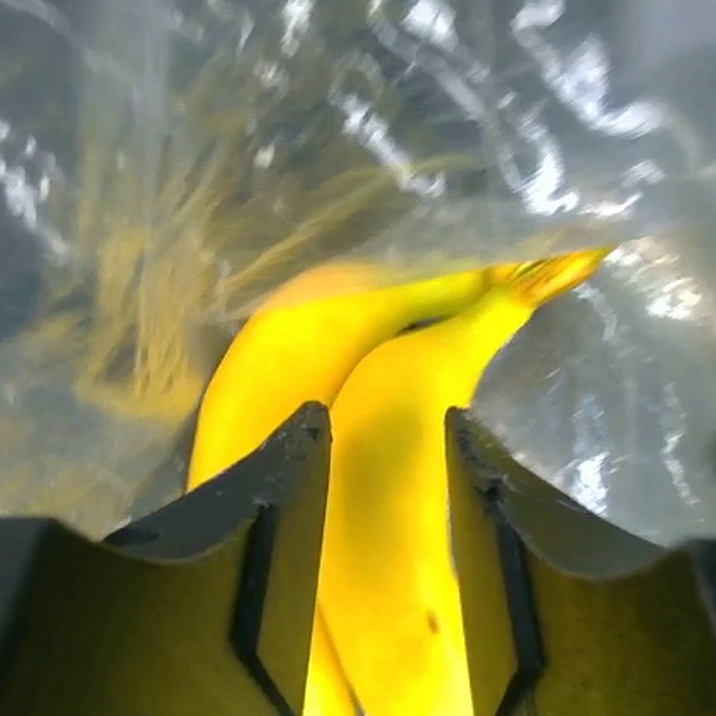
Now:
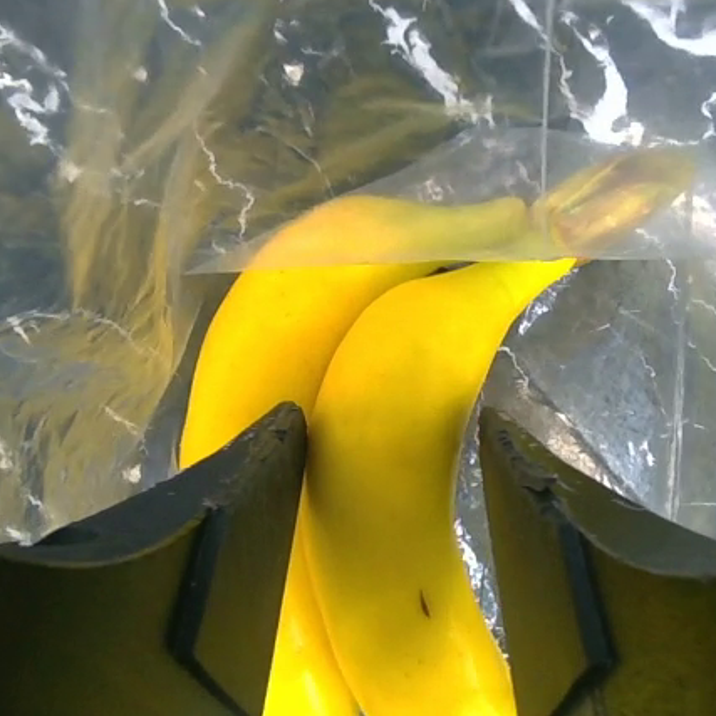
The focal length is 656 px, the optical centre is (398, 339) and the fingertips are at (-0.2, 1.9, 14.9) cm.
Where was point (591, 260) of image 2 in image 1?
[538, 314]
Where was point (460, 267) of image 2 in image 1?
[432, 323]
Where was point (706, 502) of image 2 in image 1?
[655, 529]
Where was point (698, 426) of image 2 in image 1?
[639, 461]
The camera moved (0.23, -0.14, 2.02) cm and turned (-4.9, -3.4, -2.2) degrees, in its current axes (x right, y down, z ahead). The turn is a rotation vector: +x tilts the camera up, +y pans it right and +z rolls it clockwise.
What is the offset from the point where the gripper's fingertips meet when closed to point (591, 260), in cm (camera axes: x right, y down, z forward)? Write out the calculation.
In image 1: (538, 314)
Lens distortion: small
Without the rotation = (538, 314) rotated by (4.9, 3.4, 2.2) degrees = (582, 263)
Shift in x = 582 - 591 = -9 px, too small to triangulate
Depth ≈ 21.0 cm
Right of the camera = (x - centre x) · depth / focal length = (591 - 398) · 21.0 / 656 = 6.2 cm
Down from the camera = (y - centre y) · depth / focal length = (260 - 339) · 21.0 / 656 = -2.5 cm
From the fingertips = (right, down, depth) - fingertips = (6.2, -2.5, 21.0) - (-0.2, 1.9, 14.9) = (6.4, -4.4, 6.1) cm
Would the fingertips close on that exact spot? no
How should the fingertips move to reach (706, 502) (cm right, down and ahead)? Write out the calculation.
In image 1: (655, 529)
Lens distortion: small, but the point shifts too little to triangulate reliably
Depth ≈ 21.1 cm
Right of the camera = (x - centre x) · depth / focal length = (706 - 398) · 21.1 / 656 = 9.9 cm
Down from the camera = (y - centre y) · depth / focal length = (502 - 339) · 21.1 / 656 = 5.2 cm
From the fingertips = (right, down, depth) - fingertips = (9.9, 5.2, 21.1) - (-0.2, 1.9, 14.9) = (10.1, 3.3, 6.2) cm
Would the fingertips close on that exact spot? no
